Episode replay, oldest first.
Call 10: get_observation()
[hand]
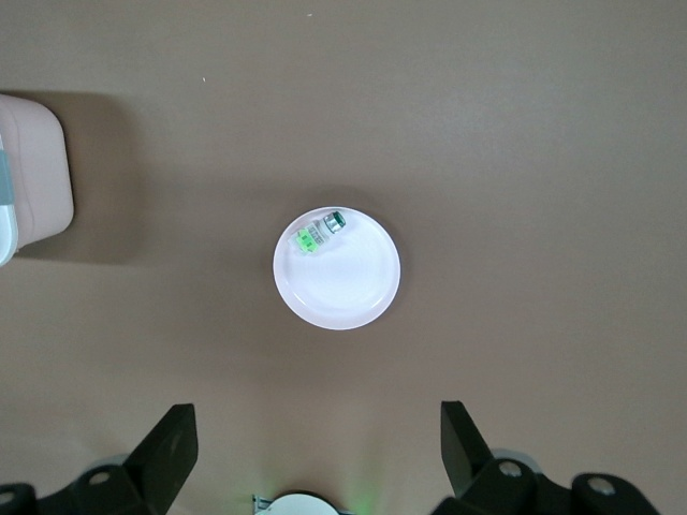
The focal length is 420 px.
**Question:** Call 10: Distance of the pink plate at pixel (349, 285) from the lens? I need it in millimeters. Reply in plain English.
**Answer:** I'd say 619mm.

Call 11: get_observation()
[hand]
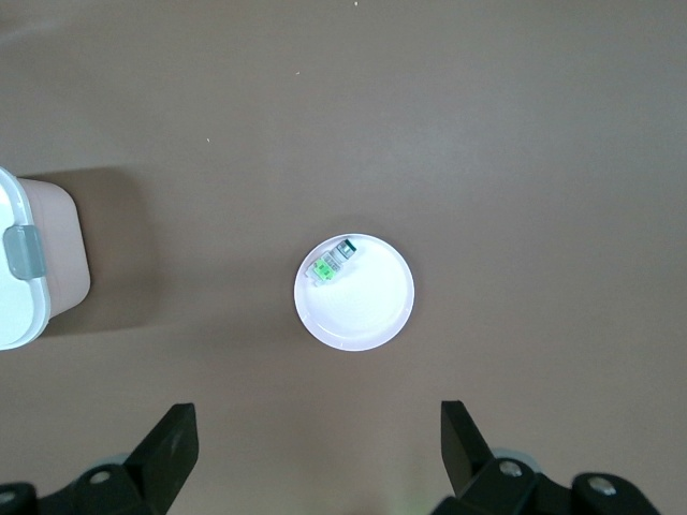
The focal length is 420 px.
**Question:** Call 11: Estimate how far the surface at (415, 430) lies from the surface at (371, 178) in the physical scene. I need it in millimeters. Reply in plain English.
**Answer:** Somewhere around 420mm.

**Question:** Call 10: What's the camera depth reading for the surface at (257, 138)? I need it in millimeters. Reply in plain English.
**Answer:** The depth is 582mm.

